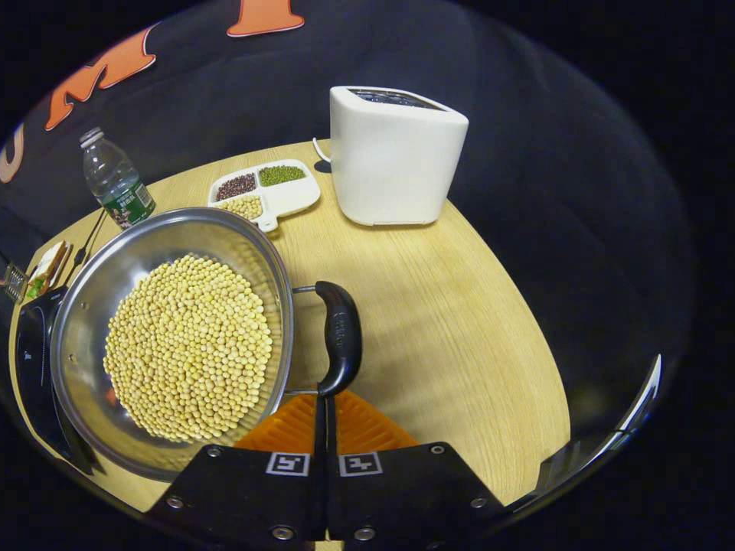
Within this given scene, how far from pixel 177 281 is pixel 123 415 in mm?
171

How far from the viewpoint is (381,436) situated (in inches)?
3.15

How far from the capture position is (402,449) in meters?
0.06

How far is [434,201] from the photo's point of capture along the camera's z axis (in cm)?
27.8

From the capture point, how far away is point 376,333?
0.707 ft

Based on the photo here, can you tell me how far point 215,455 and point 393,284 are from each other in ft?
0.74

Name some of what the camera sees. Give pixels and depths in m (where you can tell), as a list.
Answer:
- wooden table (445, 306): 0.242 m
- water bottle (115, 180)
- white toaster (396, 153)
- pot (170, 337): 0.171 m
- induction cooktop (34, 360)

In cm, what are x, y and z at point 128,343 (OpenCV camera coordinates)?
(-23.2, 7.2, 15.4)

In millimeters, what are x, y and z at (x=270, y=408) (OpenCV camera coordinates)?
(-47, 77, 106)

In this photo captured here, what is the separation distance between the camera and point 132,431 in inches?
3.90

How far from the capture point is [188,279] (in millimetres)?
206

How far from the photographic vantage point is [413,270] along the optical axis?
26.7cm

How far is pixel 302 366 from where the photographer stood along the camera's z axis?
190mm

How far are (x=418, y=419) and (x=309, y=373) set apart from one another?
100 mm

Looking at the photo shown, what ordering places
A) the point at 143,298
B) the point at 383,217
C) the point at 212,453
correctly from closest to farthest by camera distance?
the point at 212,453
the point at 143,298
the point at 383,217

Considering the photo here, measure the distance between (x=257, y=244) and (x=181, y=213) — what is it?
0.355 feet

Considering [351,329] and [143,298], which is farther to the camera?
[143,298]

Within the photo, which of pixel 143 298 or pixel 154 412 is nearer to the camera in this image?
pixel 154 412
